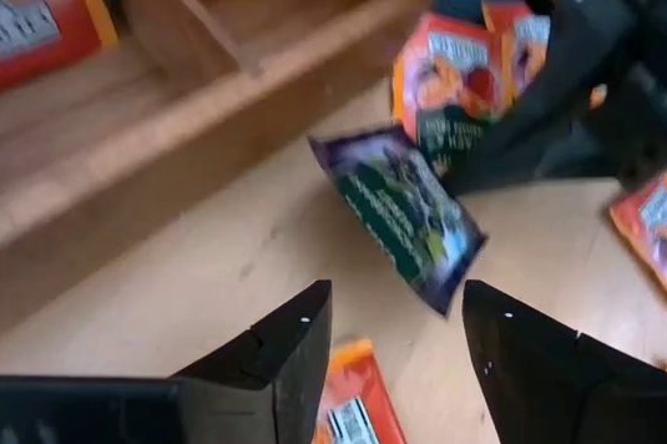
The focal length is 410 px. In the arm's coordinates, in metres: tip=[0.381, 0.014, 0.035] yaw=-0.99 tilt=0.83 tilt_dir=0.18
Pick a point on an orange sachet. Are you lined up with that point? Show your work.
Orange sachet: at (352, 399)
Spot straight below the gripper: (338, 321)
Error right in the picture ≈ 0.004 m
Error up in the picture ≈ -0.024 m
Picture right, in the arm's axes = (cos(yaw), sin(yaw)) = (cos(-0.99), sin(-0.99)) = (0.549, -0.836)
Picture up, in the arm's axes = (-sin(yaw), cos(yaw)) = (0.836, 0.549)
Move = error right × picture right + error up × picture up = 0.004 × (0.549, -0.836) + (-0.024) × (0.836, 0.549) = (-0.018, -0.017) m
Target = tip + move = (0.381, 0.014) + (-0.018, -0.017) = (0.363, -0.003) m
Length of the move = √((-0.018)² + (-0.017)²) = 0.025 m
Lined up (within 0.02 m)? 0.025 ≥ 0.02, so no
